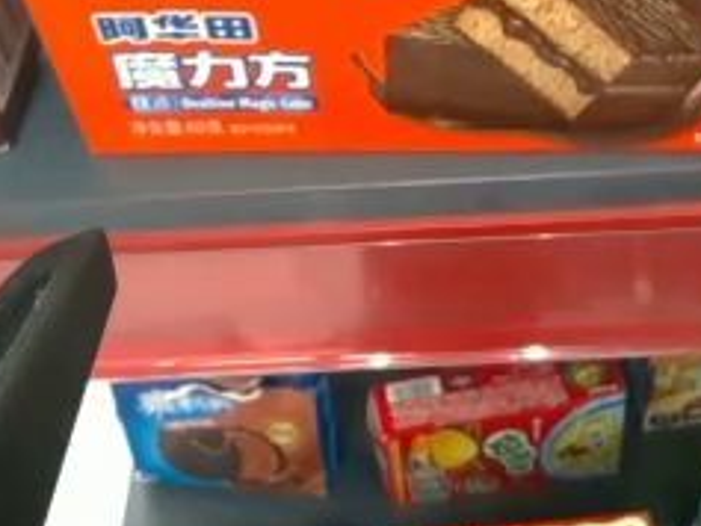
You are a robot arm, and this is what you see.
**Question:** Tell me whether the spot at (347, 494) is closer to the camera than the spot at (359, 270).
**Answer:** No.

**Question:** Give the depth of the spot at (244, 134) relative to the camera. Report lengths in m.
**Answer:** Approx. 0.236 m.

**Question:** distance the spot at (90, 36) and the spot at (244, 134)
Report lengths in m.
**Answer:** Approx. 0.040 m.

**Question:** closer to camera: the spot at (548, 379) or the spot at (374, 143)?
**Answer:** The spot at (374, 143).

